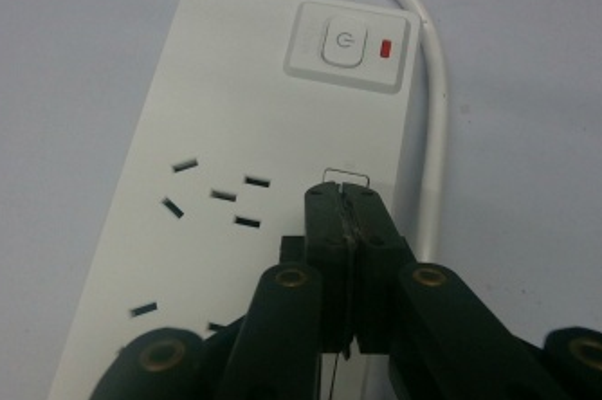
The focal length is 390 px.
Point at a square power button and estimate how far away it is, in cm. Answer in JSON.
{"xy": [348, 42], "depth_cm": 12.7}
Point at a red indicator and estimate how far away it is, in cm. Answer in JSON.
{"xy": [384, 42], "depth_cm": 12.7}
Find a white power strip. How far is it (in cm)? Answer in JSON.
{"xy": [280, 100], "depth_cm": 12.5}
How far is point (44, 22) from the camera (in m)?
0.163
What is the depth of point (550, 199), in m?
0.142
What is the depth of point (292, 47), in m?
0.128
